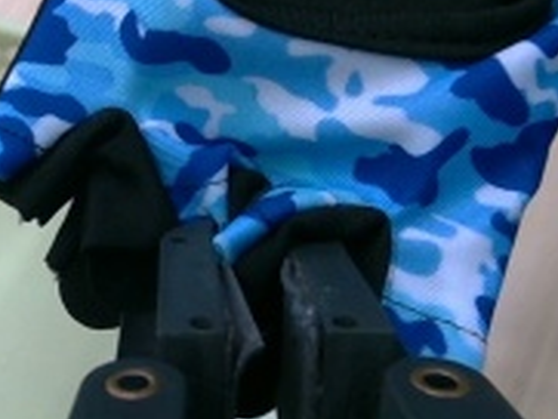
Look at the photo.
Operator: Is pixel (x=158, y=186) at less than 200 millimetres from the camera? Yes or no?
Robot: yes
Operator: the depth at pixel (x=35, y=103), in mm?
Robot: 94
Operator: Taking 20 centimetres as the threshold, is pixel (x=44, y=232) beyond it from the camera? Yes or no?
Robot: yes
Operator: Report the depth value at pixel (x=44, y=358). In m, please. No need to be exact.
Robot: 0.26
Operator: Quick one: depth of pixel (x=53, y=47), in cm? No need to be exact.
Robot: 9
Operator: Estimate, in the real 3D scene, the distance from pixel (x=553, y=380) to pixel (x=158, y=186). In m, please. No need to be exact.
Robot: 0.18
